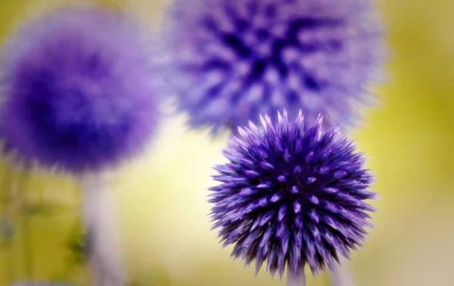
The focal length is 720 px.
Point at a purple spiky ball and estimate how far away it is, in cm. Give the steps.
Pixel: (291, 195)
Edge pixels: (211, 187), (373, 209)
Apparent size = √((373 - 211)² + (209 - 187)²) = 163 px
Physical size ≈ 4.0 cm
Distance = focal length × physical size / apparent size = 720 × 4.0 / 163 = 17.7 cm
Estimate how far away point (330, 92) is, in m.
0.207
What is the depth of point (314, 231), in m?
0.172
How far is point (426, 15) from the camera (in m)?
0.226
